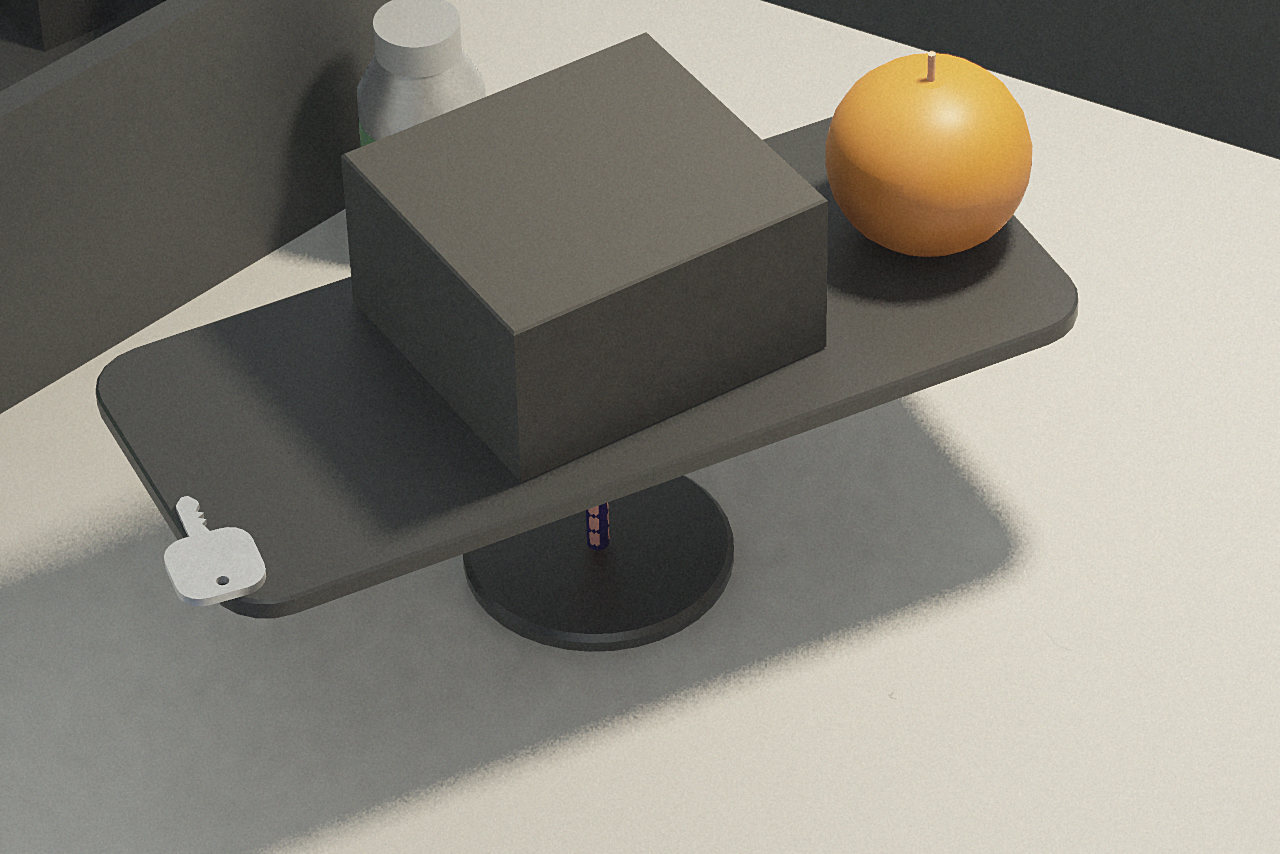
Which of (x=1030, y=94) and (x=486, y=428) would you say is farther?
(x=1030, y=94)

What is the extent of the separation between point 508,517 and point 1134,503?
0.249 meters

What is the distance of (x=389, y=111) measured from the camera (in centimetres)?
153.6

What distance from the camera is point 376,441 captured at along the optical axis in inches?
54.05

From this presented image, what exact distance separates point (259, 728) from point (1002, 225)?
0.938 ft

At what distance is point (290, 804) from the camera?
139.4 centimetres

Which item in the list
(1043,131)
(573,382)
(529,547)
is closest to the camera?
(573,382)

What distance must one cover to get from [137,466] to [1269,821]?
14.44 inches

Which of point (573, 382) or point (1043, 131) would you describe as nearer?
point (573, 382)

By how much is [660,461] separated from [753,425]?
1.29 inches

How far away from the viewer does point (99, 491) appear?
150.2cm

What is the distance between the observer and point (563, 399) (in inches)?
52.98

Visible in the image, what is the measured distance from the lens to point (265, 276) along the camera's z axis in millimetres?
1584

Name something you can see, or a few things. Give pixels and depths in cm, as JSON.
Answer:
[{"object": "key", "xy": [212, 560], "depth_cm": 133.1}]

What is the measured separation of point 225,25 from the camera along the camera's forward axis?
151.7cm

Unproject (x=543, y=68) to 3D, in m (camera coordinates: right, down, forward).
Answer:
(-0.036, -0.134, 1.670)

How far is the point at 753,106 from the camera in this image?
1651 mm

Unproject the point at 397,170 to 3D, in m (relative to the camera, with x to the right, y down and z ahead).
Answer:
(-0.075, -0.079, 1.375)
